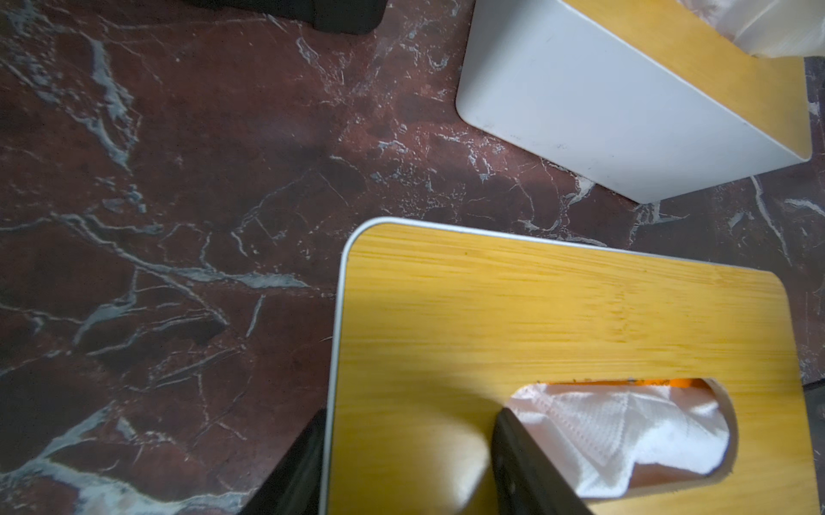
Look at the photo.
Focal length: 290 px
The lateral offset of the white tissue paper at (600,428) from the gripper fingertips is 6.5 cm to the right.
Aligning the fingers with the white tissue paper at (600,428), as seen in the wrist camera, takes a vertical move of 0.6 cm down.
